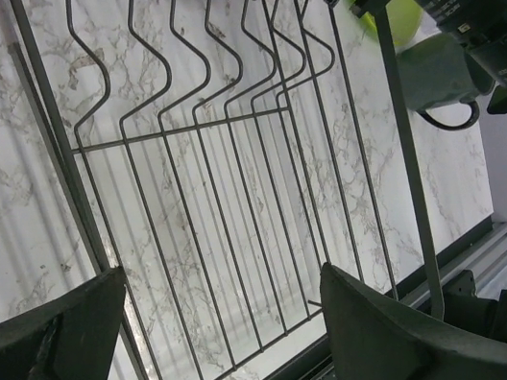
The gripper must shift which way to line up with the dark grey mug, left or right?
Right

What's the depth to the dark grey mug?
43.9 centimeters

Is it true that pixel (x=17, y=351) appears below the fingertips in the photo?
Yes

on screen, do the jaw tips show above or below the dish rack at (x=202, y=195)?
Below

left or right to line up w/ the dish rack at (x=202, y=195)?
Left

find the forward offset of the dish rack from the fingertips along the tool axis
14.1 centimeters

